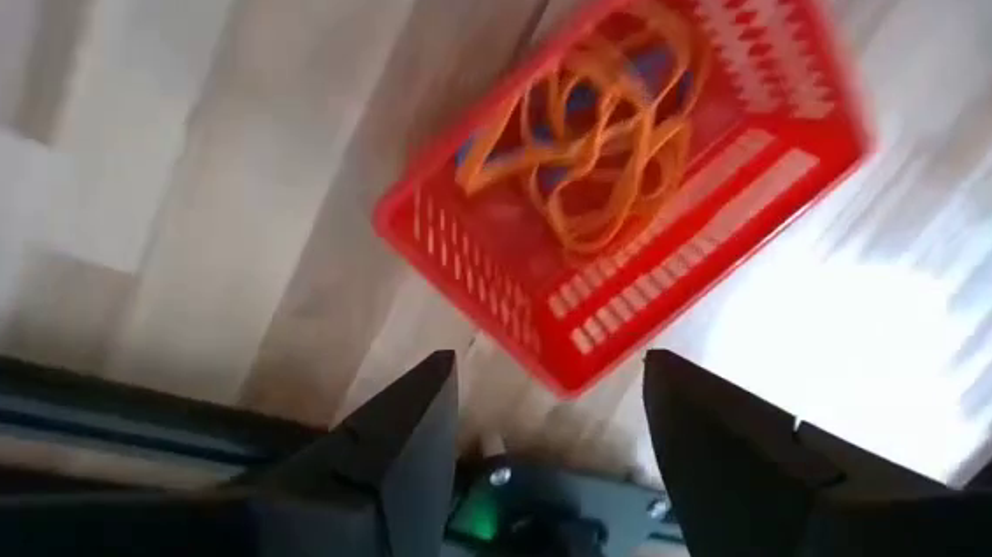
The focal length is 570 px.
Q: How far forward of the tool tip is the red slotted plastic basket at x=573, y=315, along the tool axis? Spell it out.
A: fourteen centimetres
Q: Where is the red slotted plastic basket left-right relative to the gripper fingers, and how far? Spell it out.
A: two centimetres to the right
